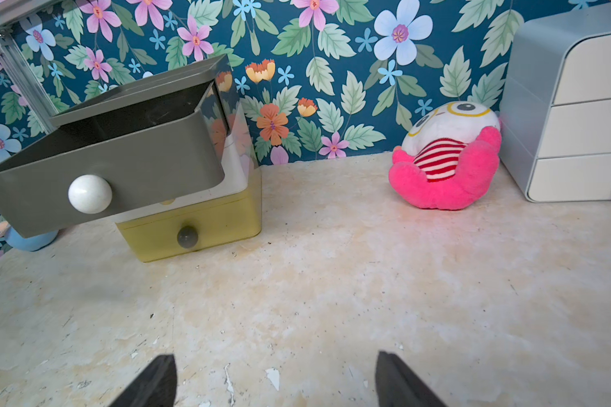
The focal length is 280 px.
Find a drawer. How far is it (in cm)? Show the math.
Position in the image: (587, 128)
Edges: (591, 101), (595, 153)
Size in pixels = √((595 − 591)² + (153 − 101)²) = 52 px
Real size ≈ 5.3 cm
Depth = focal length × real size ÷ size in pixels = 280 × 5.3 ÷ 52 = 28.5 cm
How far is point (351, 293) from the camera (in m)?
0.294
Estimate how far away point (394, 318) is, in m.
0.261
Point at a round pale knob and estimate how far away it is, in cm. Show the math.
Position in the image: (89, 188)
Edges: (90, 174), (90, 213)
Size in pixels = 213 − 174 = 39 px
Real size ≈ 2.9 cm
Depth = focal length × real size ÷ size in pixels = 280 × 2.9 ÷ 39 = 20.8 cm
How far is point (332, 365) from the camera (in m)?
0.241
